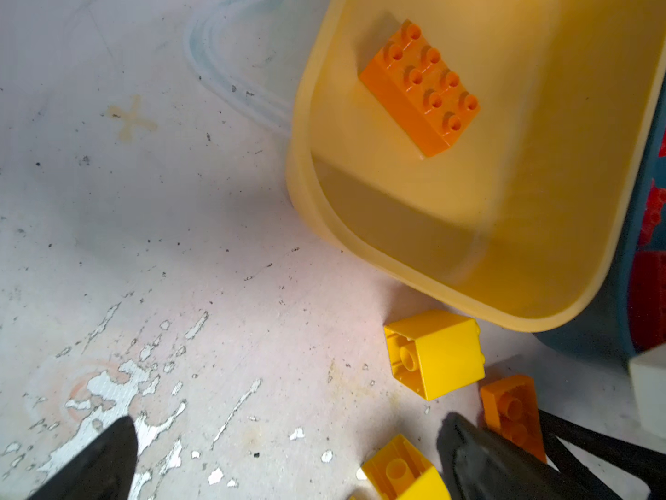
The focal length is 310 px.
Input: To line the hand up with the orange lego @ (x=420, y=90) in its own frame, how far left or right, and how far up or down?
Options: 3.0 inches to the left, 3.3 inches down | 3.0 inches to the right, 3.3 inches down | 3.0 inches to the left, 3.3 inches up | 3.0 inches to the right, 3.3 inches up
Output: 3.0 inches to the right, 3.3 inches up
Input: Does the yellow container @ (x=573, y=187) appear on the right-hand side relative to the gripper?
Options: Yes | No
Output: Yes
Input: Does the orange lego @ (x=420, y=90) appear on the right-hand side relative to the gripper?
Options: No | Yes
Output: Yes
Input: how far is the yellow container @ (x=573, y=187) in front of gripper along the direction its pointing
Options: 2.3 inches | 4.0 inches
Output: 4.0 inches
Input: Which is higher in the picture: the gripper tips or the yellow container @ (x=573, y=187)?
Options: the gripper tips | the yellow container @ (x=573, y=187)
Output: the yellow container @ (x=573, y=187)
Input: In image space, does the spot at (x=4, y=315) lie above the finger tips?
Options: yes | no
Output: yes
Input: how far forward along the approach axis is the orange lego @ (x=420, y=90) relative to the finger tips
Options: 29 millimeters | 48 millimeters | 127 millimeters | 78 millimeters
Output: 127 millimeters
